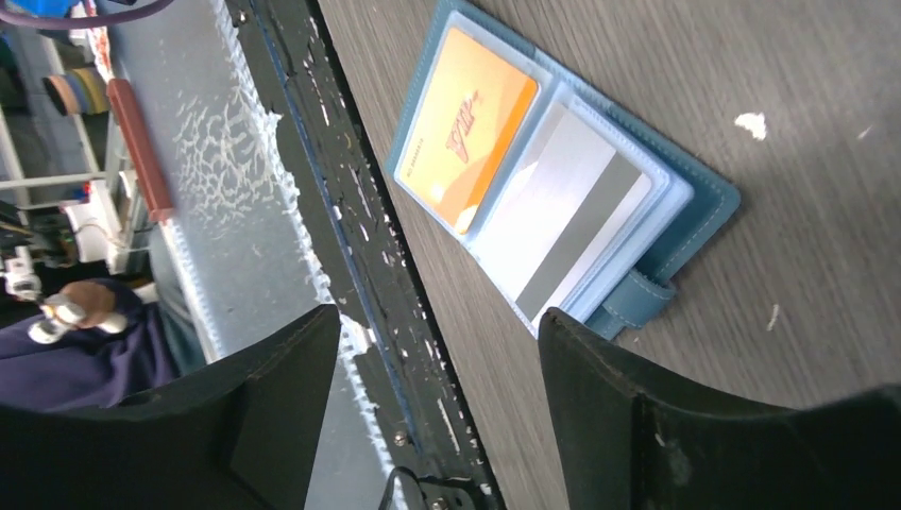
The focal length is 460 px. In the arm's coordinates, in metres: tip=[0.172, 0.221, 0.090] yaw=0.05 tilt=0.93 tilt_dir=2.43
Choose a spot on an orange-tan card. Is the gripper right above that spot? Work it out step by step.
Orange-tan card: pixel (479, 90)
Going straight down, the gripper lands at: (552, 269)
Error right in the image ≈ -0.043 m
Error up in the image ≈ 0.074 m
Image right, in the arm's axes = (cos(yaw), sin(yaw)) = (cos(0.05), sin(0.05)) = (0.999, 0.050)
Image up, in the arm's axes = (-sin(yaw), cos(yaw)) = (-0.050, 0.999)
Move = error right × image right + error up × image up = -0.043 × (0.999, 0.050) + 0.074 × (-0.050, 0.999) = (-0.047, 0.072) m
Goal = tip + move = (0.172, 0.221) + (-0.047, 0.072) = (0.125, 0.293) m
Length of the move = √((-0.047)² + 0.072²) = 0.086 m
Lined up (within 0.02 m)? 0.086 ≥ 0.02, so no
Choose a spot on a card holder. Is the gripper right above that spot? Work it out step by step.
Card holder: pixel (640, 296)
Going straight down, the gripper lands at: (552, 269)
Error right in the image ≈ 0.039 m
Error up in the image ≈ -0.003 m
Image right, in the arm's axes = (cos(yaw), sin(yaw)) = (cos(0.05), sin(0.05)) = (0.999, 0.050)
Image up, in the arm's axes = (-sin(yaw), cos(yaw)) = (-0.050, 0.999)
Move = error right × image right + error up × image up = 0.039 × (0.999, 0.050) + (-0.003) × (-0.050, 0.999) = (0.039, -0.001) m
Goal = tip + move = (0.172, 0.221) + (0.039, -0.001) = (0.211, 0.220) m
Length of the move = √(0.039² + (-0.001)²) = 0.039 m
Lined up (within 0.02 m)? 0.039 ≥ 0.02, so no
